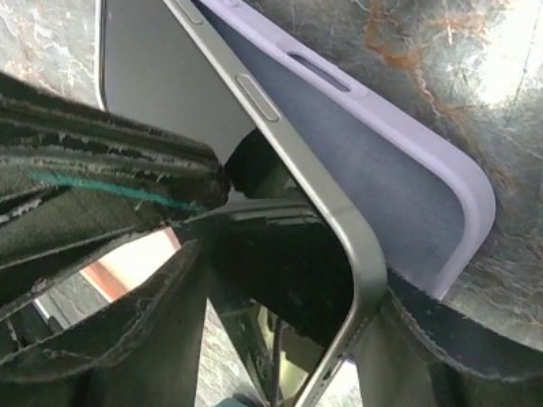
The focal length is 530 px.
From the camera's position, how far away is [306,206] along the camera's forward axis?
0.11 m

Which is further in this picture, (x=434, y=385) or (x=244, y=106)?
(x=244, y=106)

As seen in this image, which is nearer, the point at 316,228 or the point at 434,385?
the point at 434,385

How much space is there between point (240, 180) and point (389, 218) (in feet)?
0.13

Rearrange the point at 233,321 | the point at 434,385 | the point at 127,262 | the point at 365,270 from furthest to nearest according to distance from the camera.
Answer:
the point at 127,262 → the point at 233,321 → the point at 365,270 → the point at 434,385

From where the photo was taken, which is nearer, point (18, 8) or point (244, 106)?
point (244, 106)

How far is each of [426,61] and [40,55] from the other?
215 mm

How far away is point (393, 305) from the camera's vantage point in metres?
0.10

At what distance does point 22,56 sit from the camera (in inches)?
11.10

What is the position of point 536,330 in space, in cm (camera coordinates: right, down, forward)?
(6.1, 2.9, 12.2)

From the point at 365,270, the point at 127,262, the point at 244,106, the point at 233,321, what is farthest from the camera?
the point at 127,262

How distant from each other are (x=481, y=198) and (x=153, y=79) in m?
0.10

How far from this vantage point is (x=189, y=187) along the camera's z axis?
0.391ft

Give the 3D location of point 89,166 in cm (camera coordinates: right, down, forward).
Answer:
(-3.6, -0.7, 10.6)

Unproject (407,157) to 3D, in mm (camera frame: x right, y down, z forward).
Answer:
(32, -11, 123)

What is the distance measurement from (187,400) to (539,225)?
0.277 ft

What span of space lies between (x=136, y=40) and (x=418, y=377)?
136mm

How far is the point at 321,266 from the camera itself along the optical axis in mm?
107

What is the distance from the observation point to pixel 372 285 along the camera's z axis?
0.10m

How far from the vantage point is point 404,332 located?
0.09 meters

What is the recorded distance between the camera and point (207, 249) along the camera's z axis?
0.470 ft

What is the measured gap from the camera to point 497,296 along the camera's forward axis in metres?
0.13

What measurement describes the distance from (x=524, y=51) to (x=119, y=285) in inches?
8.98
